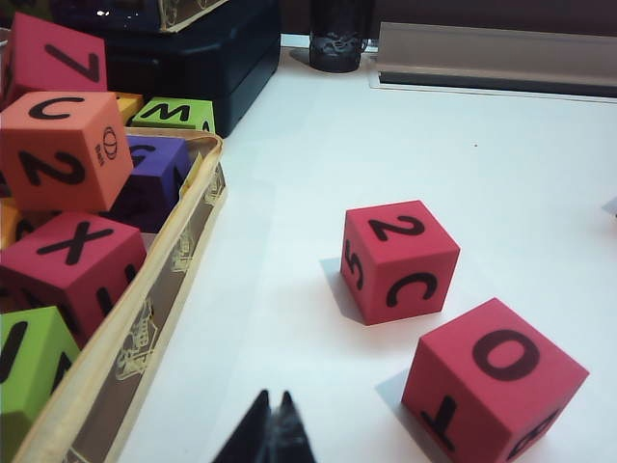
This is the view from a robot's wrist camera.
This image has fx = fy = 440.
If this photo were rotated 180 degrees, which side of the orange block at (65, 151) would the pinkish-red block at (489, 386) be on: right or left?
a) left
b) right
a)
On a slide of this picture viewed from its printed side, which way from the red block at (399, 255) is the orange block at (65, 151), right or left?
a) left
b) right
a)
If the photo were read like a map with north at the top, which of the pinkish-red block at (489, 386) or the orange block at (65, 151) would be further north?
a) the orange block
b) the pinkish-red block
a)
If x were measured leftward from the right edge, which of the pinkish-red block at (489, 386) and the image centre would have the higher x, the object or the centre?
a) the object
b) the centre
b)
